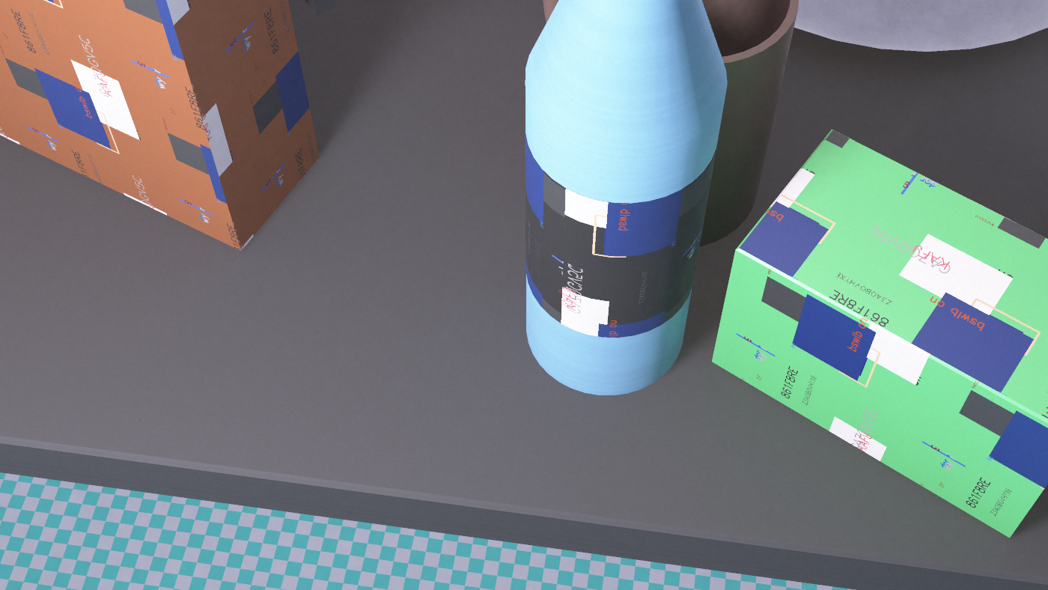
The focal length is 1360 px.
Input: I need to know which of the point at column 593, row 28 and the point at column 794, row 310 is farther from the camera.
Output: point at column 794, row 310
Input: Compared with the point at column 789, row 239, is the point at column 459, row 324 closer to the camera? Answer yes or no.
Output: No.
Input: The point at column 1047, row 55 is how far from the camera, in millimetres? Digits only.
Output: 597
